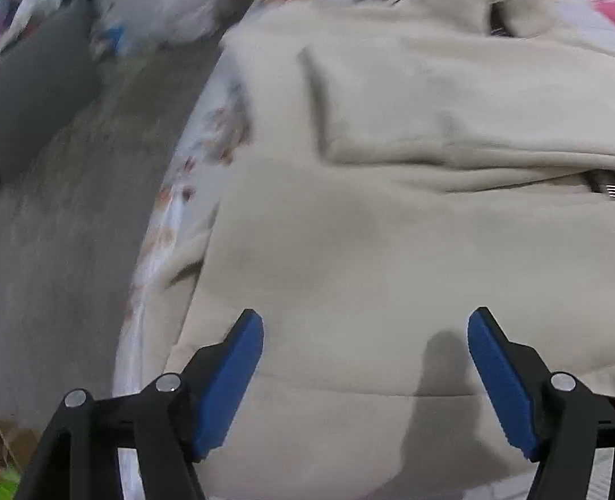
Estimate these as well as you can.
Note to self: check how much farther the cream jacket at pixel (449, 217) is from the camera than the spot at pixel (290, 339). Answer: 2.5 centimeters.
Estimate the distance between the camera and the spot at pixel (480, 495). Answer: 9.7 centimeters.
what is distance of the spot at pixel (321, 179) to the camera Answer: 14.0 centimeters.
